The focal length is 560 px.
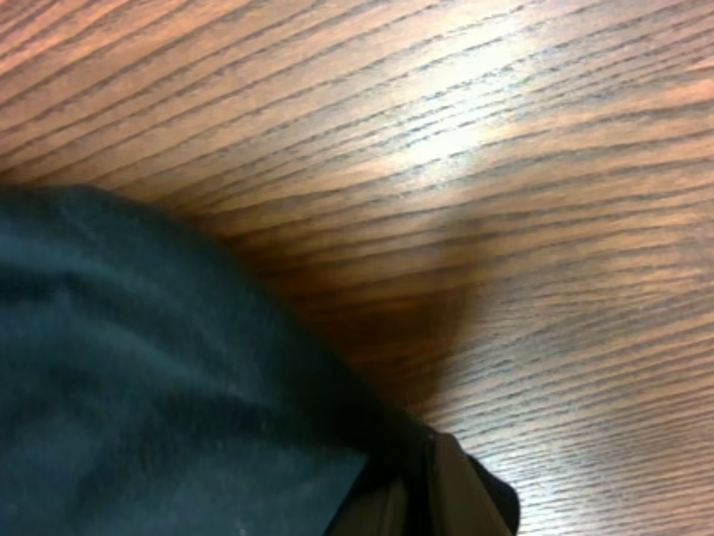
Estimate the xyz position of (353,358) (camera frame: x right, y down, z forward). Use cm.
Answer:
(-0.1, 3.5, 21.6)

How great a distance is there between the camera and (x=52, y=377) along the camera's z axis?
0.791ft

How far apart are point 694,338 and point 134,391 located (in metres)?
0.213

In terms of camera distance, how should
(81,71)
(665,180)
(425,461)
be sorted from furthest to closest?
(81,71)
(665,180)
(425,461)

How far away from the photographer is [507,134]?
18.5 cm

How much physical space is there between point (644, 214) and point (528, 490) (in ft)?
0.369

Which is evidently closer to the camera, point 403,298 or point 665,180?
point 665,180

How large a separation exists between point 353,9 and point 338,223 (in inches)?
2.93

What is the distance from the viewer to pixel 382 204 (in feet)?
0.660

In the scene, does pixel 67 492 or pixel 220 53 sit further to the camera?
pixel 67 492

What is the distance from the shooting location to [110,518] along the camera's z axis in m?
0.244

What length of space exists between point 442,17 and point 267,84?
0.066 meters

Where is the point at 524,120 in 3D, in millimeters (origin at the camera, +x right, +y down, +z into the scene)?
(57, -50, 183)

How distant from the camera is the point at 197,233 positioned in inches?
8.68

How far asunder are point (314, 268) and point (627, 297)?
11.4 cm

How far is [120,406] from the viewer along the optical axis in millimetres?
235

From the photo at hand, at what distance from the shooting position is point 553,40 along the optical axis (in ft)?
0.577

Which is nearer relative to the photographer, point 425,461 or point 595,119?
point 425,461

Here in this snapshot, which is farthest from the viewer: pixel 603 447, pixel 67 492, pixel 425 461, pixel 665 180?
pixel 67 492

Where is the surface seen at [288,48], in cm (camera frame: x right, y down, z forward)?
(-2.4, -7.8, 19.9)

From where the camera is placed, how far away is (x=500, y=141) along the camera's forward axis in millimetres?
186

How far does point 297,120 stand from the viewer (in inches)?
7.99
